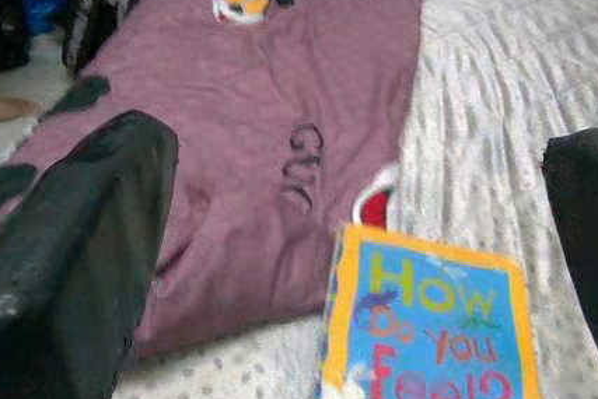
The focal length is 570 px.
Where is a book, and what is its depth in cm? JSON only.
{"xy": [427, 359], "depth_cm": 43.2}
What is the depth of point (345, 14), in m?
0.837
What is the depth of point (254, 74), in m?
0.705
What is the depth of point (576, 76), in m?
0.767
